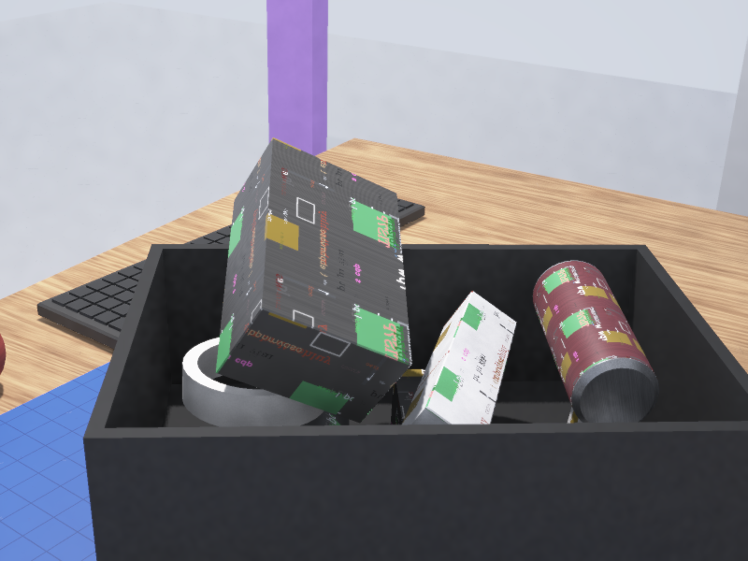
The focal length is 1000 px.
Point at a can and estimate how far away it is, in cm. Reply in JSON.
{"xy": [594, 345], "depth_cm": 60.9}
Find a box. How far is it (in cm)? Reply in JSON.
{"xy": [465, 367], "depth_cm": 63.9}
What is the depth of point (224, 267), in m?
0.758
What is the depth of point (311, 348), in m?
0.569
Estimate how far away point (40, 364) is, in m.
0.831
